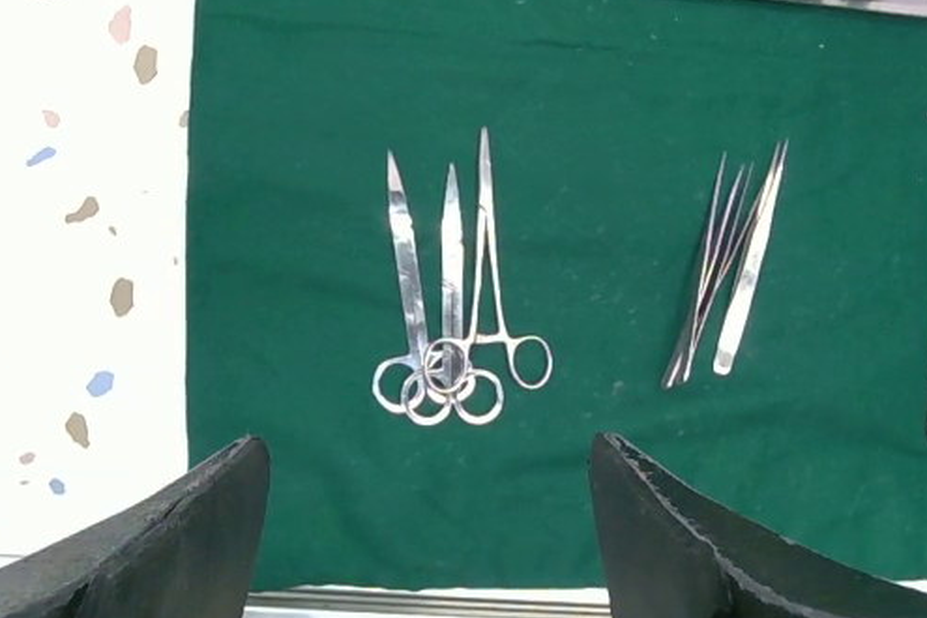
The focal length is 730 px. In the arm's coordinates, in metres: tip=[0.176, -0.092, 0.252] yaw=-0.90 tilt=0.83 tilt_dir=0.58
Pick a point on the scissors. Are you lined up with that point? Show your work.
Scissors: pixel (448, 347)
Going straight down, the gripper lands at: (402, 366)
Error right in the image ≈ 0.024 m
Error up in the image ≈ 0.010 m
Image right, in the arm's axes = (cos(yaw), sin(yaw)) = (cos(-0.90), sin(-0.90)) = (0.622, -0.783)
Image up, in the arm's axes = (-sin(yaw), cos(yaw)) = (0.783, 0.622)
Move = error right × image right + error up × image up = 0.024 × (0.622, -0.783) + 0.010 × (0.783, 0.622) = (0.023, -0.013) m
New position = tip + move = (0.176, -0.092) + (0.023, -0.013) = (0.199, -0.105) m
Distance to move = √(0.023² + (-0.013)²) = 0.026 m
Lined up (within 0.02 m)? 0.026 ≥ 0.02, so no
